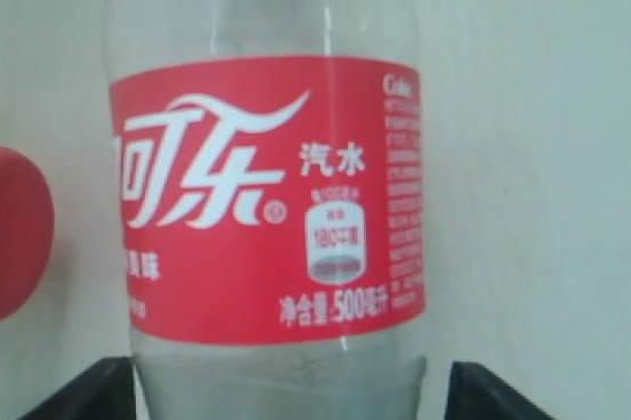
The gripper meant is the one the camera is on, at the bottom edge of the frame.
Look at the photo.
To point right at the bottle at x=270, y=196, I need to shift 0 centimetres left and 5 centimetres up.
